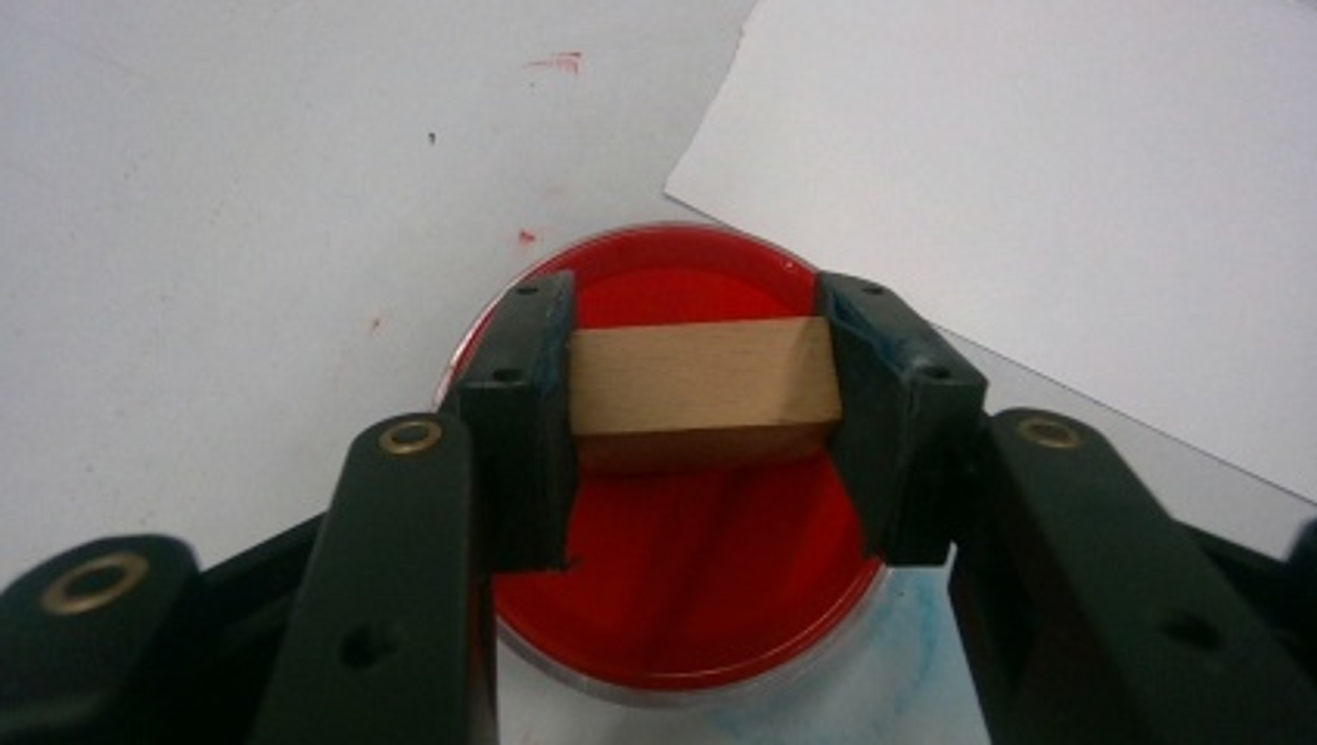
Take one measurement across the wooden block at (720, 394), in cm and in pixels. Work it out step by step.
Real size ≈ 3.3 cm
Edges: (573, 403), (836, 387)
Size in the image = √((836 − 573)² + (403 − 387)²) = 263 px
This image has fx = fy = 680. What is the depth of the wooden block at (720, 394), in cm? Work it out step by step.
Depth = focal length × real size ÷ size in the image = 680 × 3.3 ÷ 263 = 8.5 cm
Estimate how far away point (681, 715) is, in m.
0.111
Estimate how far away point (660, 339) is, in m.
0.085
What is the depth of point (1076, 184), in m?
0.137
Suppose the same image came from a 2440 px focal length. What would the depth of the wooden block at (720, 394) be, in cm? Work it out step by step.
Depth = focal length × real size ÷ size in the image = 2440 × 3.3 ÷ 263 = 30.6 cm
